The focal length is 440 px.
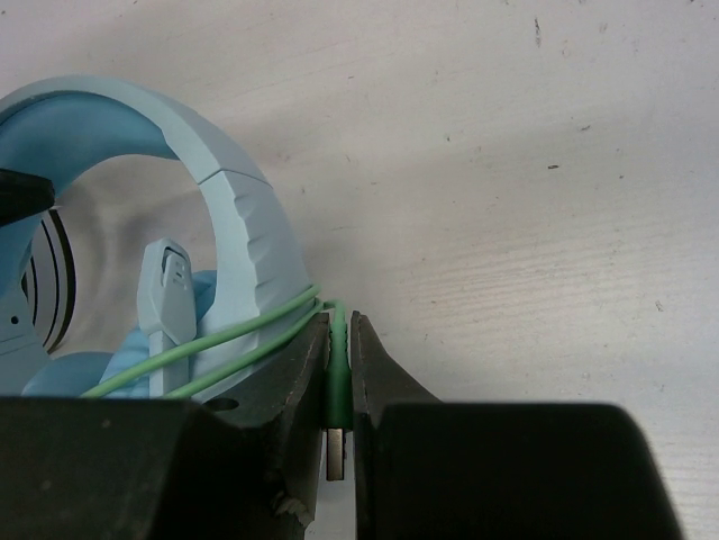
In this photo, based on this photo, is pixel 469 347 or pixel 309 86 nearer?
pixel 469 347

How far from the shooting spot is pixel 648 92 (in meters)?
0.190

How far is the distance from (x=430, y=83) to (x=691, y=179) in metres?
0.126

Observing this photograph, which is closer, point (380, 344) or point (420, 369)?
point (380, 344)

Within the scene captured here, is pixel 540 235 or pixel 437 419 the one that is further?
pixel 540 235

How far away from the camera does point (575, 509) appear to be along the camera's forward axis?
0.030 metres

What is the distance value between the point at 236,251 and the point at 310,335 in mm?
35

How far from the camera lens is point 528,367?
192 millimetres

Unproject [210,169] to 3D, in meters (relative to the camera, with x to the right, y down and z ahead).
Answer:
(-0.045, -0.033, 0.134)

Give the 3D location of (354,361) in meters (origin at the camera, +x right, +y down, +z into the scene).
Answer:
(-0.001, 0.020, 0.106)

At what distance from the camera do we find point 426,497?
0.030 m

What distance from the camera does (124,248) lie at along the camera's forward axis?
0.933 feet

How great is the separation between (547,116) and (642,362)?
0.381 feet

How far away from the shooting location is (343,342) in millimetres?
129

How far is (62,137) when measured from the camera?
16.8 centimetres

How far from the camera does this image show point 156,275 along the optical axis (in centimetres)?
12.3

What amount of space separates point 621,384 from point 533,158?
0.106m
